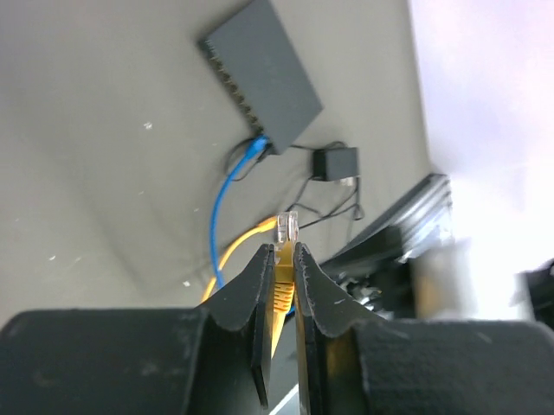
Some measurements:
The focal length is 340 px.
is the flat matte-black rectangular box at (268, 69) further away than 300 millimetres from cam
Yep
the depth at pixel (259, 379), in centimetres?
Roughly 8.7 centimetres
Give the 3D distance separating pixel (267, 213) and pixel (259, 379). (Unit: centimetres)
Roughly 38.2 centimetres
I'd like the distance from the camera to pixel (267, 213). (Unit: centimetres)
Roughly 46.7 centimetres
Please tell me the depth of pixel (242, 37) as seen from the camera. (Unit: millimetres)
Roughly 373 millimetres
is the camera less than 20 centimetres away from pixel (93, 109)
Nope
